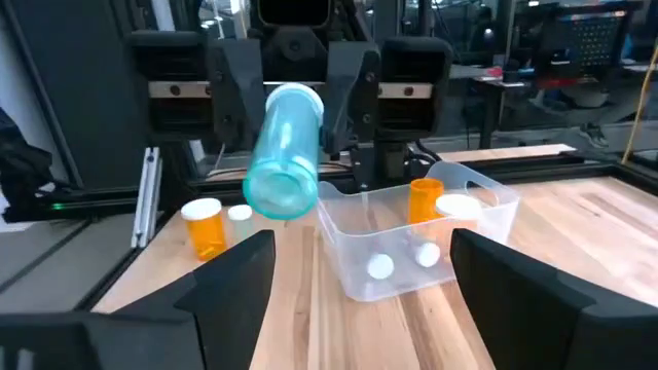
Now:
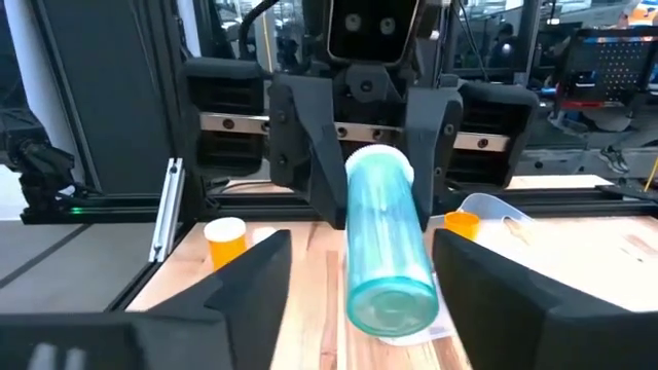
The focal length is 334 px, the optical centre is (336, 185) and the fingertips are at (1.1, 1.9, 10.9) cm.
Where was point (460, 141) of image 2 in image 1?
[386, 90]
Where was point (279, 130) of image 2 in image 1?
[218, 90]
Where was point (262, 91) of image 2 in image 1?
[203, 58]
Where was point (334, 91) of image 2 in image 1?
[265, 51]
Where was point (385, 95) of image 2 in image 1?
[313, 53]
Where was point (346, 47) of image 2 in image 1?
[276, 13]
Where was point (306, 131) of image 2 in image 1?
[238, 84]
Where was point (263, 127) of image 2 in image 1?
[207, 91]
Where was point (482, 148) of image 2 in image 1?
[409, 96]
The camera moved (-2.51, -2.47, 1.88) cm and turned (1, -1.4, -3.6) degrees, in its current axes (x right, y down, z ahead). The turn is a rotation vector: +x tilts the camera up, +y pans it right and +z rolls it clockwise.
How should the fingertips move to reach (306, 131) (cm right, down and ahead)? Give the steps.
Match in image 1: (238, 84)
Lens distortion: small
With the camera's turn undone = (238, 84) rotated by (-1, 1.4, 3.6) degrees = (254, 85)
Parallax in x = 254 - 306 = -52 px
Pixels from centre = 254 - 336 = -82 px
Depth = (focal length * move right - pixels from centre * move ahead) / parallax = (334 * (-2.51) - (-82) * 1.88) / (-52) = (-838.34 - (-154.16)) / (-52) = -684.18 / (-52) = 13.2 cm
Right of the camera = (x - centre x) * depth / focal length = (306 - 336) * 13.2 / 334 = -1.2 cm
Down from the camera = (y - centre y) * depth / focal length = (131 - 185) * 13.2 / 334 = -2.1 cm
From the fingertips = (right, down, depth) - fingertips = (-1.2, -2.1, 13.2) - (1.1, 1.9, 10.9) = (-2.3, -4.0, 2.3) cm
Between the fingers? no
